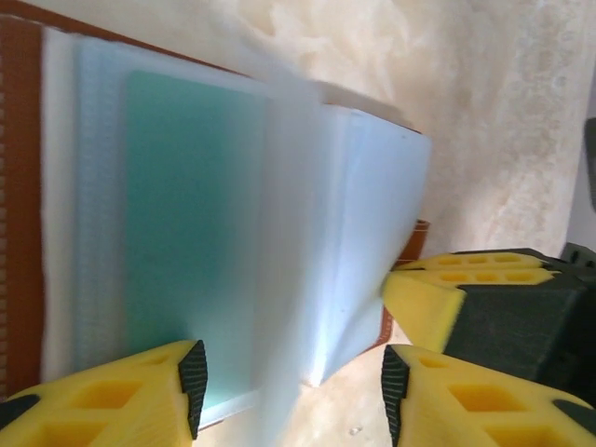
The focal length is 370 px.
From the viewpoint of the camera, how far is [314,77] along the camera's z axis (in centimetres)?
12.5

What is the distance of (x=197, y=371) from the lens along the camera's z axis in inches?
3.46

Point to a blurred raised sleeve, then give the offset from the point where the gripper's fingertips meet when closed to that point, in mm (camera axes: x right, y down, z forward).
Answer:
(288, 213), offset (-2, -38, 17)

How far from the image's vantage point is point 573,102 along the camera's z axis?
40.2 cm

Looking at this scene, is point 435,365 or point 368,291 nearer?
point 435,365

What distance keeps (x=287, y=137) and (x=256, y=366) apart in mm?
70

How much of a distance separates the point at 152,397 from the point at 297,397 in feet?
0.314

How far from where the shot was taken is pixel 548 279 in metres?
0.131

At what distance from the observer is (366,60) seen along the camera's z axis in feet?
0.469

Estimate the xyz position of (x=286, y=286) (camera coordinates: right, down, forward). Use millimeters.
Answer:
(-2, 19, 115)

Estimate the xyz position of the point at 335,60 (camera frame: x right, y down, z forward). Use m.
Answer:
(0.016, -0.060, 0.131)

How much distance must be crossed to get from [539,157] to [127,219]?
382 millimetres

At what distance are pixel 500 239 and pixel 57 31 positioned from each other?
1.044ft

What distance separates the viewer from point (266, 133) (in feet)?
0.345

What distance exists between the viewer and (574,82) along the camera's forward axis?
1.282ft

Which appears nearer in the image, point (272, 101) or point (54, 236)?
point (54, 236)

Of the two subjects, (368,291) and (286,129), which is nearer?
(286,129)

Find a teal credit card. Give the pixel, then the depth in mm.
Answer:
(186, 233), 90 mm

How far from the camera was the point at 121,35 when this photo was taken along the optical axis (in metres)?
0.082
